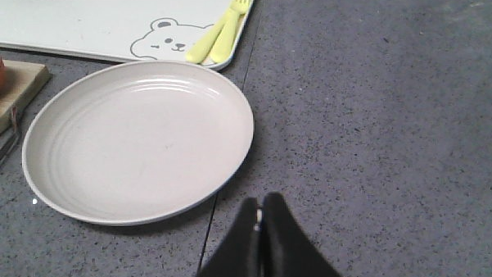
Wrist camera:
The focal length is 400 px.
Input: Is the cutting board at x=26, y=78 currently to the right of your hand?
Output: Nope
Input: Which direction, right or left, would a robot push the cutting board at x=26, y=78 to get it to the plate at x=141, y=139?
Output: right
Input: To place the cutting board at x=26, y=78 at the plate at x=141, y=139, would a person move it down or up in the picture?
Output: down
